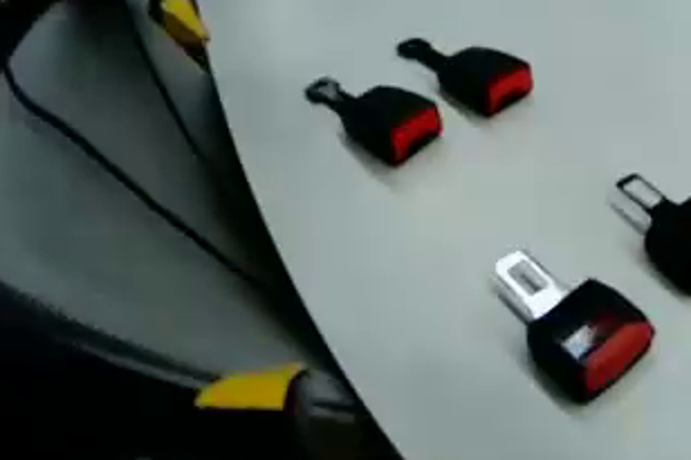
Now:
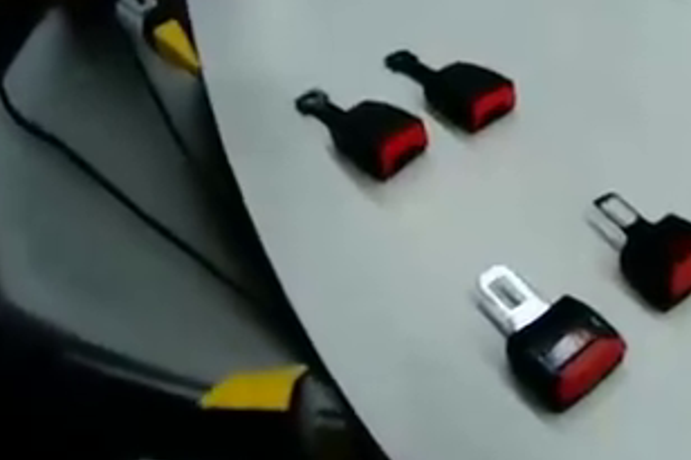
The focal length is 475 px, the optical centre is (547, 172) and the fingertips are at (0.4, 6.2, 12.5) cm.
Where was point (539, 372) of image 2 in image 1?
[563, 360]
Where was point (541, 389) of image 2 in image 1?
[565, 378]
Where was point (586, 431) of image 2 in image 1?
[612, 423]
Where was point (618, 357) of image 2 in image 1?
[645, 344]
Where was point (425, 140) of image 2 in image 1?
[439, 125]
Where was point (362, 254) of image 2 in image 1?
[374, 240]
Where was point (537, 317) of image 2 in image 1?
[558, 303]
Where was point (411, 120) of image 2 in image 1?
[425, 104]
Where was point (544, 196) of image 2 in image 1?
[562, 179]
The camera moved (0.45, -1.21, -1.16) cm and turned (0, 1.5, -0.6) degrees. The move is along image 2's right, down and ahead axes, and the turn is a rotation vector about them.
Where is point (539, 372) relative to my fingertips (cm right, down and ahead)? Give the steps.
In image 1: (563, 360)
Lens distortion: too large to triangulate
Depth by eye ~ 21.8 cm
Right of the camera ~ -0.4 cm
Down from the camera ~ 9.8 cm
Offset = (right, down, depth) - fingertips = (-0.4, 9.8, 21.8) - (0.4, 6.2, 12.5) = (-0.8, 3.6, 9.3) cm
Between the fingers? no
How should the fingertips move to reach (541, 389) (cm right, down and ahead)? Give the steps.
In image 1: (565, 378)
Lens distortion: too large to triangulate
Depth by eye ~ 22.0 cm
Right of the camera ~ -0.3 cm
Down from the camera ~ 10.9 cm
Offset = (right, down, depth) - fingertips = (-0.3, 10.9, 22.0) - (0.4, 6.2, 12.5) = (-0.7, 4.7, 9.5) cm
Between the fingers? no
